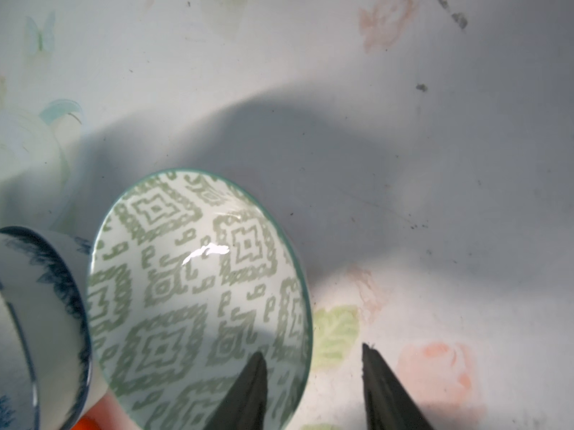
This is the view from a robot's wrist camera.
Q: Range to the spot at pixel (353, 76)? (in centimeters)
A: approximately 13.4 centimeters
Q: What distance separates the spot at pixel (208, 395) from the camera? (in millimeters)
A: approximately 67 millimeters
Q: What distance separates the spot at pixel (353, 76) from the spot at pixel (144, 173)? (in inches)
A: approximately 6.5 inches
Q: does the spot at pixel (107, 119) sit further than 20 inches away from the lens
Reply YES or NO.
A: NO
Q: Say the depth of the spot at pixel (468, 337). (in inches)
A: approximately 4.5 inches
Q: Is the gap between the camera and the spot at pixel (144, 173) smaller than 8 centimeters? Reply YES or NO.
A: NO
